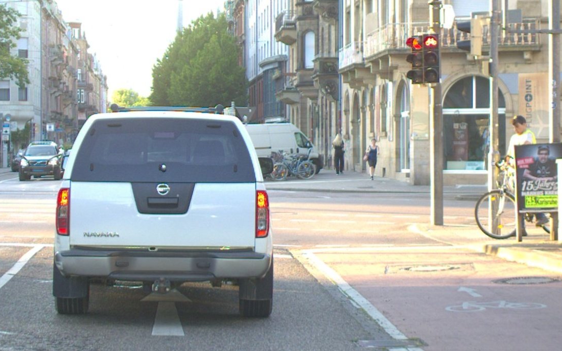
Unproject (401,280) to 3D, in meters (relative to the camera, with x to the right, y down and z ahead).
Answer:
(1.29, 1.12, 18.86)

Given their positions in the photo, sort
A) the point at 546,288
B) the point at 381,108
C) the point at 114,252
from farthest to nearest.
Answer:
the point at 381,108 > the point at 546,288 > the point at 114,252

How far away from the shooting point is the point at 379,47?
70.6 meters

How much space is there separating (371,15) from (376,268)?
5889 centimetres

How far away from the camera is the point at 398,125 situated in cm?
6939

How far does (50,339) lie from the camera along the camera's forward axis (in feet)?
44.0

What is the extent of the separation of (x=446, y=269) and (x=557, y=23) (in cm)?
4039

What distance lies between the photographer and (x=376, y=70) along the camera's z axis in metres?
70.9

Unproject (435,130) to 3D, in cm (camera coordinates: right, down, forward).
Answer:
(533, -157, 6077)

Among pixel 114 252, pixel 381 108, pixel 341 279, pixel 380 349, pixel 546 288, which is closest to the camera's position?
pixel 380 349

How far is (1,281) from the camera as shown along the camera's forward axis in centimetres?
1823

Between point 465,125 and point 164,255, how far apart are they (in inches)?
2085

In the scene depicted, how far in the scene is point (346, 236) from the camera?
2659 centimetres

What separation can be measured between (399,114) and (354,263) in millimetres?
48110

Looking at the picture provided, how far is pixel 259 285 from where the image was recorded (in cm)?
1468

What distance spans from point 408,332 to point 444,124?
152ft

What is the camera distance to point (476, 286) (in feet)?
58.3

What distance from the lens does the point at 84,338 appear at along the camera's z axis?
13.5 m

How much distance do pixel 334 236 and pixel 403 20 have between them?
137ft

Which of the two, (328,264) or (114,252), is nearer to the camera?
(114,252)

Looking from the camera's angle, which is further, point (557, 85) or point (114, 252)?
point (557, 85)

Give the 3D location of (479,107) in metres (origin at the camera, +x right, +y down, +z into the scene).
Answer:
(6.83, -2.31, 60.41)

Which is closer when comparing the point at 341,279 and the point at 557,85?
the point at 341,279
